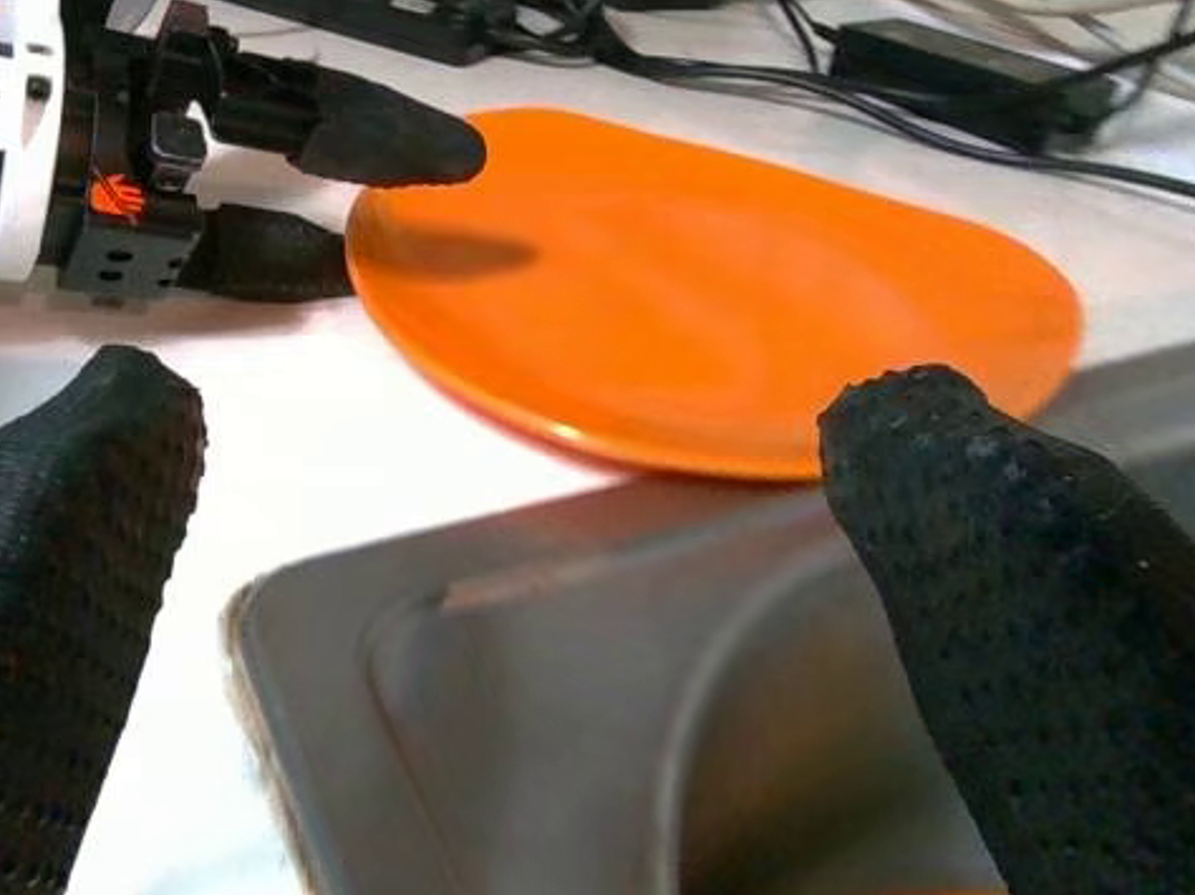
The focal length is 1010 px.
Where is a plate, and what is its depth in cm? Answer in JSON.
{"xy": [646, 298], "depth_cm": 31.4}
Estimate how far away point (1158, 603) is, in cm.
6.5
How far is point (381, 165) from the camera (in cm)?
28.0
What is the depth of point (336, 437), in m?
0.243
